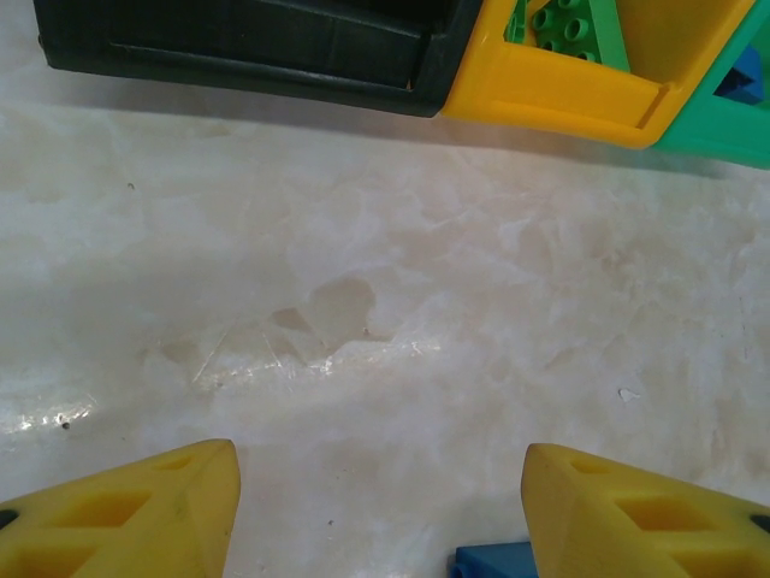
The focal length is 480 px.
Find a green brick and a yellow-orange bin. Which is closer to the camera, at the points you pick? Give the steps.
Green brick: at (581, 29), depth: about 21.0 cm
Yellow-orange bin: at (525, 84), depth: about 17.6 cm
Comparison: 17.6 < 21.0
Closer to the camera: yellow-orange bin
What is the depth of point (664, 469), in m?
0.241
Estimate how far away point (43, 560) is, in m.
0.059
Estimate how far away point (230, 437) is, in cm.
15.2
